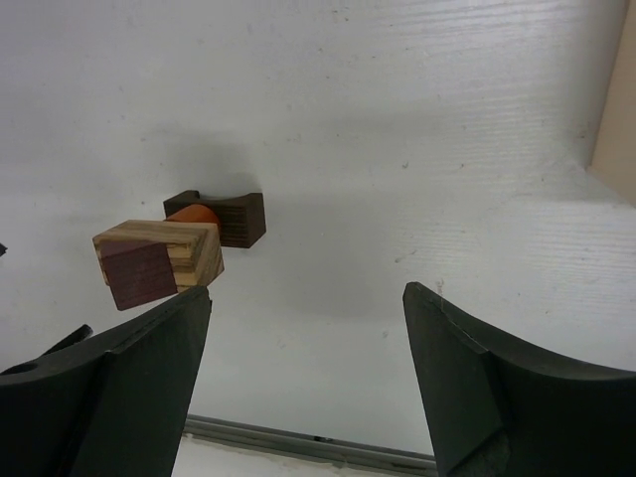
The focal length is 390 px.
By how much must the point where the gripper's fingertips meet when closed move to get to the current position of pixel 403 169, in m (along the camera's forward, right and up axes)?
(0.085, 0.055, 0.062)

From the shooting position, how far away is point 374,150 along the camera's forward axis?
0.23 metres

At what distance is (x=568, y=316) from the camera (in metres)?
0.24

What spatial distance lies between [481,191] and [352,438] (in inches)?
9.25

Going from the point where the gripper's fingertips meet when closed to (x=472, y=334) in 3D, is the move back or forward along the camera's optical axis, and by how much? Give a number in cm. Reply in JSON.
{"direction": "back", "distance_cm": 5.8}

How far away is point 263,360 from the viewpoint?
1.065ft

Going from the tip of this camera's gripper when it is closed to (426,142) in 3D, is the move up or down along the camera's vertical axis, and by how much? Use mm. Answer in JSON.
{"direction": "up", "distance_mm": 76}

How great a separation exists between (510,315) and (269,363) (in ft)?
0.61

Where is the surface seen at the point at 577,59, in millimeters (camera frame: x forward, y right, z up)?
(192, 127, 90)

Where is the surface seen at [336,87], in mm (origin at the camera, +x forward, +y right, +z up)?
(226, 9, 89)

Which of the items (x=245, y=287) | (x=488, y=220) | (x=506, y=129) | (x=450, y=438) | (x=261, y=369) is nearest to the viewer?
(x=450, y=438)

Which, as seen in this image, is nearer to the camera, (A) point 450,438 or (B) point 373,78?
(A) point 450,438

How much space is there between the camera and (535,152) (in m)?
0.21

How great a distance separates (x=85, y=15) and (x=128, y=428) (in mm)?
268

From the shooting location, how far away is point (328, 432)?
13.32 inches

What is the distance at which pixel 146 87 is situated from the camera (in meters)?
0.26

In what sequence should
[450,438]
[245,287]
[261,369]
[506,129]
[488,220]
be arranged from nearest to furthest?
[450,438]
[506,129]
[488,220]
[245,287]
[261,369]

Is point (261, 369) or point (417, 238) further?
point (261, 369)

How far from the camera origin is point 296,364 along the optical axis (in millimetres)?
317

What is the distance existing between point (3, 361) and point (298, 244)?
1.284ft

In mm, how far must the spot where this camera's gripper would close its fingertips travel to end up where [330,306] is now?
141

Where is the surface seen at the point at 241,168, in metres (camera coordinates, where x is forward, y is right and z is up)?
(0.262, -0.052, 0.048)

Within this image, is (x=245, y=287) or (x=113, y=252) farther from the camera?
(x=245, y=287)

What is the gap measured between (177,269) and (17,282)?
0.28 m

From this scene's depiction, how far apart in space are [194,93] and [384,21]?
12.4cm

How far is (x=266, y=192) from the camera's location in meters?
0.26

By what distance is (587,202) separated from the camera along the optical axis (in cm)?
21.5
